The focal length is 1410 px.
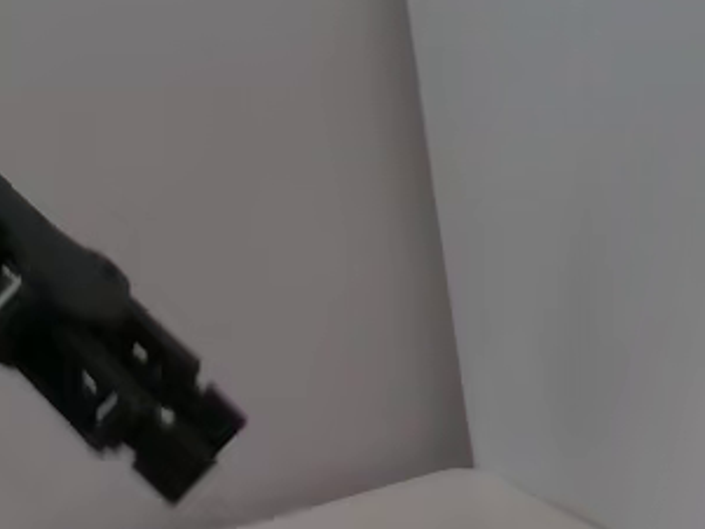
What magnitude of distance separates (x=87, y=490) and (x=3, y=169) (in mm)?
193

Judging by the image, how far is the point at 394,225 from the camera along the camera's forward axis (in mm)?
887

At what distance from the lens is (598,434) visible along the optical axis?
77.2 cm

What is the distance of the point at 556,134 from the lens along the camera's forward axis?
0.739 metres

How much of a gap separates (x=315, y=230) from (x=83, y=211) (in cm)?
14.5

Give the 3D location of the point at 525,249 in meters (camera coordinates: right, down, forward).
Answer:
(0.097, -0.009, 0.793)

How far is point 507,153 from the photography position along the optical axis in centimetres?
78.8

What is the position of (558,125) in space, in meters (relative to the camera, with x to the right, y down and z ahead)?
(0.107, -0.072, 0.734)

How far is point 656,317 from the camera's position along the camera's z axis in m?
0.697

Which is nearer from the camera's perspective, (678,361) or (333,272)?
(678,361)

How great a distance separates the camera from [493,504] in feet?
2.802

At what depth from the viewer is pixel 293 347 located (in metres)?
0.869

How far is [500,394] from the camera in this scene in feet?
2.819

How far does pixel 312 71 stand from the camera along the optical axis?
84.6 cm

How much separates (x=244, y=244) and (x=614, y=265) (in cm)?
23.4

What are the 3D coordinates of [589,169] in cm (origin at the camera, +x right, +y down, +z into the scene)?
(12.0, -4.8, 72.0)

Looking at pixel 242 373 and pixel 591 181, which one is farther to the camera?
pixel 242 373

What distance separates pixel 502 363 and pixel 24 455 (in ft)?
0.924

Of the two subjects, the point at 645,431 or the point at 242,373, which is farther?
the point at 242,373

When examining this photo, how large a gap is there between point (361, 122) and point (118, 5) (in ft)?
0.550

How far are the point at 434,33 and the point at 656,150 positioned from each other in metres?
0.207
